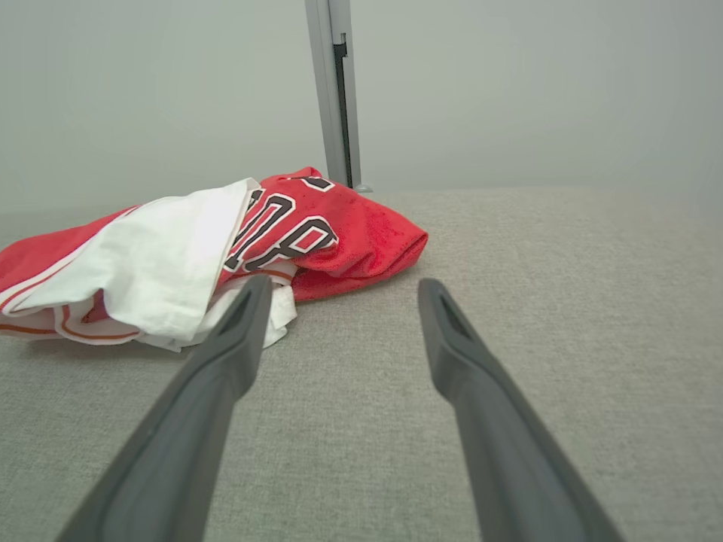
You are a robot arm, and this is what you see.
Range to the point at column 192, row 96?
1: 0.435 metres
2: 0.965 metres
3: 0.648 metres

3: 0.648 metres

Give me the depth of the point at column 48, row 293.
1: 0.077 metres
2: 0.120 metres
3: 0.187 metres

3: 0.187 metres

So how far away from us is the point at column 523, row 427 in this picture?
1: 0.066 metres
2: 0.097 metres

1: 0.066 metres

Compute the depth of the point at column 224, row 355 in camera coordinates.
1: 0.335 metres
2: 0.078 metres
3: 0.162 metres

2: 0.078 metres

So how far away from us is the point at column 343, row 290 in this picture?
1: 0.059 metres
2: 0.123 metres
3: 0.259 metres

3: 0.259 metres

